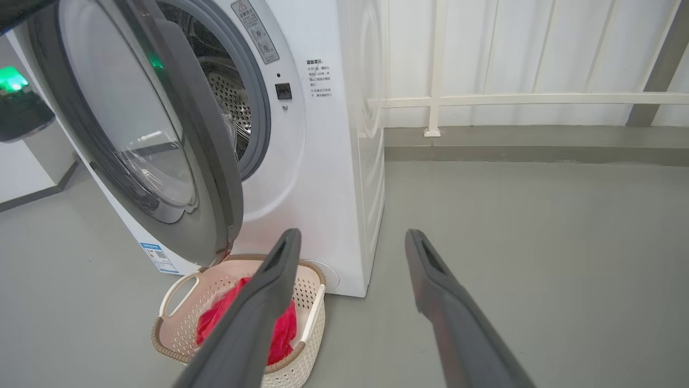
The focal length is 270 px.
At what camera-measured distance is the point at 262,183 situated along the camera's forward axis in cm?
50.6

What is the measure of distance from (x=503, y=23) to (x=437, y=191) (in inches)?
30.20

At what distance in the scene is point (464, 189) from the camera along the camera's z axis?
39.74 inches

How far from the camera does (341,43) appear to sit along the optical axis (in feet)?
1.080

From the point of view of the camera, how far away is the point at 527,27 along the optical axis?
104.5 cm

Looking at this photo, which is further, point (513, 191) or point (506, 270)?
point (513, 191)

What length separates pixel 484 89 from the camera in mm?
1200

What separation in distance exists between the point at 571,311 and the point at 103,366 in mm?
1039

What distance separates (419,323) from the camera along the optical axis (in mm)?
572

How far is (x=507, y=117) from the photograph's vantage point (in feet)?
4.139

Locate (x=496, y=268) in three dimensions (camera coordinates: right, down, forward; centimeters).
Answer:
(39.9, 13.6, 67.6)

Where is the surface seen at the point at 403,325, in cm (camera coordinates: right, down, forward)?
(13.5, 24.0, 57.6)

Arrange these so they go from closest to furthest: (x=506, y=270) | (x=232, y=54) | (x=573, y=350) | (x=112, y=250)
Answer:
(x=232, y=54)
(x=573, y=350)
(x=506, y=270)
(x=112, y=250)

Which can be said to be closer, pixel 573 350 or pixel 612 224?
pixel 573 350

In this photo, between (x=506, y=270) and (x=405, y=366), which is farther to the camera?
(x=506, y=270)

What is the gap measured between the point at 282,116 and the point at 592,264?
82.0 centimetres

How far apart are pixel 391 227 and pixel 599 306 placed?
534mm

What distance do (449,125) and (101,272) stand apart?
157.6cm

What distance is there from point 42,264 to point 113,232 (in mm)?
242

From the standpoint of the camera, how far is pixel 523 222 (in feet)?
2.658

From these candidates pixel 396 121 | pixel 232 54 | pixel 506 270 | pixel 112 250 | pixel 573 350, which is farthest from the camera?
pixel 396 121

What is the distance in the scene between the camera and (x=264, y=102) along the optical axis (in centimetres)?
41.1

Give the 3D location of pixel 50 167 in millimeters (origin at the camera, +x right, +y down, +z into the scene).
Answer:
(-1657, -279, 1439)
